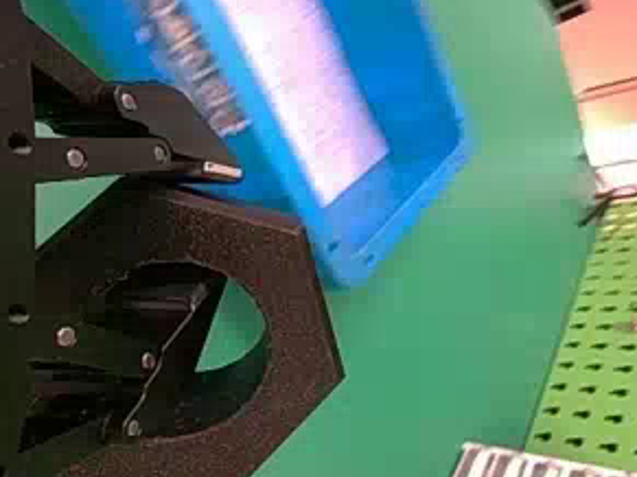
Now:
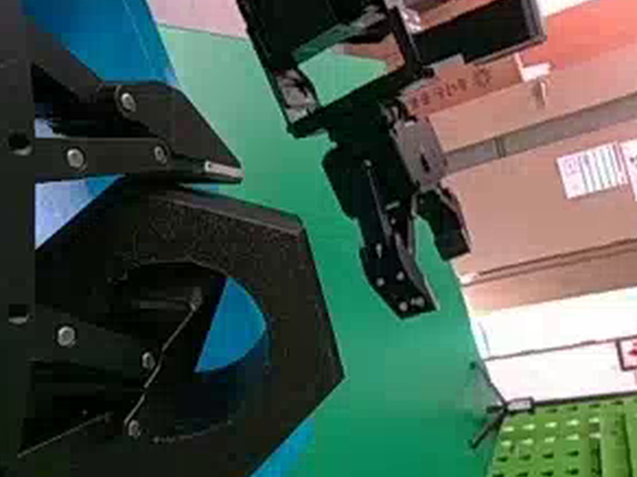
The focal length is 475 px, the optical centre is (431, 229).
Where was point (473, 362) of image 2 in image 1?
[581, 155]
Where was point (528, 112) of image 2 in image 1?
out of view
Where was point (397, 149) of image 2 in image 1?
out of view
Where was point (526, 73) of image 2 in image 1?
out of view
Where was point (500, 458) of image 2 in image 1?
[603, 238]
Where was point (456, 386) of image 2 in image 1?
[569, 171]
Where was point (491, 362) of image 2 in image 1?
[595, 170]
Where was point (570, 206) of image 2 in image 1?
out of view
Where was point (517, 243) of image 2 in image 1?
[630, 55]
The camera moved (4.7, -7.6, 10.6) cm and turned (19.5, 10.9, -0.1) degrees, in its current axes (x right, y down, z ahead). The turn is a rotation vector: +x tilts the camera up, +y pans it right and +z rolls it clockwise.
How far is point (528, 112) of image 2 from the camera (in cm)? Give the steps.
Same point in image 1: out of view, so can't triangulate
Estimated depth ≈ 208.2 cm
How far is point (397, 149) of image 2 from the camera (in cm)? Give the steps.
Same point in image 1: out of view, so can't triangulate
Estimated depth ≈ 27.8 cm
